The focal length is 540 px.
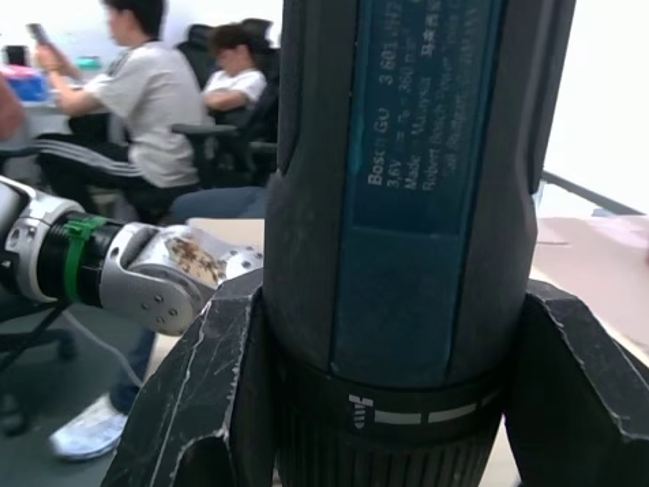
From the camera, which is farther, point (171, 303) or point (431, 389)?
point (171, 303)

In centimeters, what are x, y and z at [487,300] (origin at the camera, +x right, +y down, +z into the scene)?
(2.1, 0.7, 6.8)

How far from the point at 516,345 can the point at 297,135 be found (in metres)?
0.044

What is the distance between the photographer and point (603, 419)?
5.8cm

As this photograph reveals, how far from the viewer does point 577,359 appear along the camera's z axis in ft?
0.208

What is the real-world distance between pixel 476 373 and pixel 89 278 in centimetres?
29.3

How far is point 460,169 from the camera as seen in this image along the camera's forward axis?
2.38 inches

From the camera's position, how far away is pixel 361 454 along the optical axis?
0.076m

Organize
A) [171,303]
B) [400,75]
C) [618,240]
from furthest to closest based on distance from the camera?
1. [618,240]
2. [171,303]
3. [400,75]

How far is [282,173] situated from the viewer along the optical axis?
6.8 centimetres

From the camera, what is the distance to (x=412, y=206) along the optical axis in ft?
0.203

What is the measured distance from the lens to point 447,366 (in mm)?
70

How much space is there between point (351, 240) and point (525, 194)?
0.072 feet

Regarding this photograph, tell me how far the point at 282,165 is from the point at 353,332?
2.3cm

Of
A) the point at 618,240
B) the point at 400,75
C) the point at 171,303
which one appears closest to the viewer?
the point at 400,75

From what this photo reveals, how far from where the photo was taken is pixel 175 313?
315 mm

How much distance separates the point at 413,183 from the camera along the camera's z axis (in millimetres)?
61

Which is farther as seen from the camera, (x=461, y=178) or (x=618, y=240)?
(x=618, y=240)

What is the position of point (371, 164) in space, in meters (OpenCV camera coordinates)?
(0.005, -0.009, 0.061)

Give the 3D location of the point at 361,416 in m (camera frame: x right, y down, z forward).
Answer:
(0.005, 0.023, 0.073)

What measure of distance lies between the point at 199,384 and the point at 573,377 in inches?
1.73

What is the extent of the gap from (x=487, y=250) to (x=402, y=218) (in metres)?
0.011

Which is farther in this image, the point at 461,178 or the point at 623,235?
the point at 623,235
